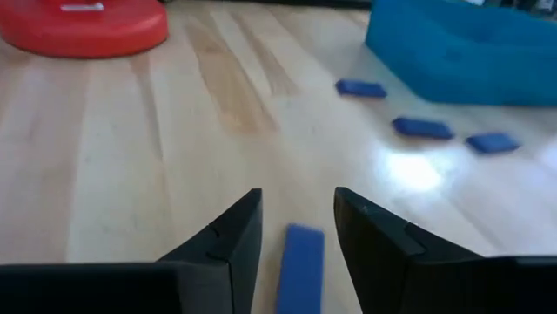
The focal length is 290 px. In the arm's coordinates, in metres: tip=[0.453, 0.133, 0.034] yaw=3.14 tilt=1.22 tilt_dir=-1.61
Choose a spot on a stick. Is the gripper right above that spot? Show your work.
Stick: at (303, 253)
Going straight down, the gripper lands at: (290, 262)
Error right in the picture ≈ 0.007 m
Error up in the picture ≈ 0.005 m
Picture right, in the arm's axes = (cos(yaw), sin(yaw)) = (cos(3.14), sin(3.14)) = (-1.000, 0.002)
Picture up, in the arm's axes = (-sin(yaw), cos(yaw)) = (-0.002, -1.000)
Move = error right * picture right + error up * picture up = 0.007 * (-1.000, 0.002) + 0.005 * (-0.002, -1.000) = (-0.007, -0.005) m
Target = tip + move = (0.453, 0.133) + (-0.007, -0.005) = (0.446, 0.128) m
Length of the move = sqrt((-0.007)^2 + (-0.005)^2) = 0.009 m
Lined up (within 0.02 m)? 0.009 < 0.02, so yes
